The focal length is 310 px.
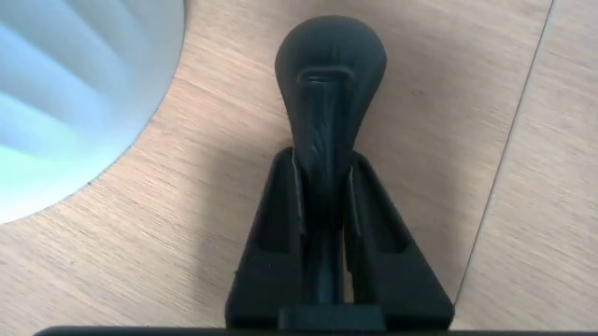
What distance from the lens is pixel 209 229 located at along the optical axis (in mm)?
143

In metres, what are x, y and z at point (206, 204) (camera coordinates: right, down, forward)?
(-0.042, 0.018, 0.144)

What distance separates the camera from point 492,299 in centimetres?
13.9

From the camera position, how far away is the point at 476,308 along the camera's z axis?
141 millimetres

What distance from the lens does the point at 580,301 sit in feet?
0.452

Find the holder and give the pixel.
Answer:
(75, 84)

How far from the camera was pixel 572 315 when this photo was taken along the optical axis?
5.49 inches

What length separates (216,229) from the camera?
14.3 centimetres

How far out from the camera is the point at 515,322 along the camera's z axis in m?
0.143

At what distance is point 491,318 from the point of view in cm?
14.2

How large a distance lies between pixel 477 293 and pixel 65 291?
0.183 m

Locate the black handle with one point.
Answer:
(330, 65)

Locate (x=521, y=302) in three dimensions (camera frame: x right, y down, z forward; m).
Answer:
(0.103, 0.062, 0.138)
